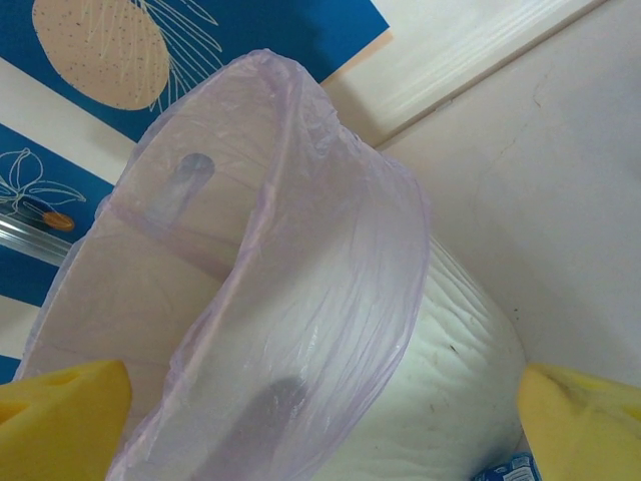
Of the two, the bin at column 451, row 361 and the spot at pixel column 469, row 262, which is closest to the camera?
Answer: the bin at column 451, row 361
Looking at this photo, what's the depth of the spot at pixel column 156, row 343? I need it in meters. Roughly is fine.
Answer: 0.33 m
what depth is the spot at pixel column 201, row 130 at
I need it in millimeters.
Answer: 304 mm
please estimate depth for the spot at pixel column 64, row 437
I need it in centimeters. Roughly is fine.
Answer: 7 cm
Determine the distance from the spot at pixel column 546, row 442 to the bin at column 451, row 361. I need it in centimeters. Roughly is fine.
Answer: 14 cm
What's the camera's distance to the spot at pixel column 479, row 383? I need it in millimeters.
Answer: 245 mm
